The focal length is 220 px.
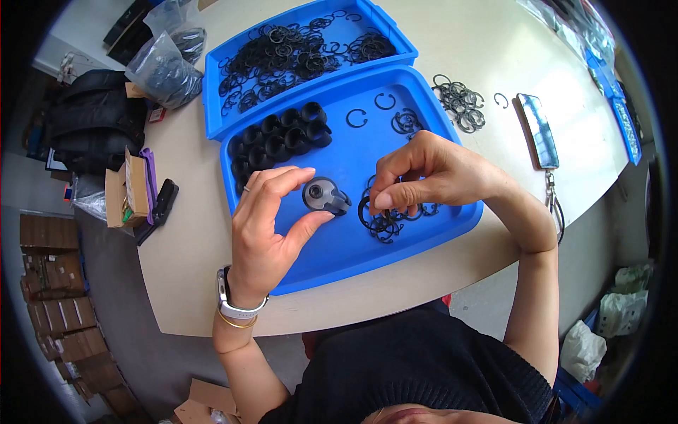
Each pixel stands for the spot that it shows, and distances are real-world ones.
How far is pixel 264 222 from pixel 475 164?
0.180m

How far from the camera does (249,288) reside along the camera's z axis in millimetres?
191

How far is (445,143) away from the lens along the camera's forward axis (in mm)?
157

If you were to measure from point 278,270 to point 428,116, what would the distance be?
0.317 meters

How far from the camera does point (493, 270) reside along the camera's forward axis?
0.916ft

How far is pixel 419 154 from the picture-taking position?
0.540ft

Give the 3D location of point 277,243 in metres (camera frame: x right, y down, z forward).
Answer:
(-0.049, 0.033, 0.192)

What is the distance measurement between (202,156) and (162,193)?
0.143 metres

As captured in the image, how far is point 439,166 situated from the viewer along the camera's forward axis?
161 millimetres

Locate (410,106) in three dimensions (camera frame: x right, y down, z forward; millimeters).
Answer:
(136, -173, 327)

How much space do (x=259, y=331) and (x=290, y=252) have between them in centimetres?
25.8

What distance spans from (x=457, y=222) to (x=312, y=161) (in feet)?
0.826

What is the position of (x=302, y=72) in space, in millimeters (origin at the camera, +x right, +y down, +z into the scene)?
(-56, -265, 365)

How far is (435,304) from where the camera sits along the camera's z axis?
404mm

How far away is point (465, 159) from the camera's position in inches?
6.01

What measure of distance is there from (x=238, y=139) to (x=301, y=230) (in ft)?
0.801

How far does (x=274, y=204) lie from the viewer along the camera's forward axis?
165mm

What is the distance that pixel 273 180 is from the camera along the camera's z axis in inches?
6.46
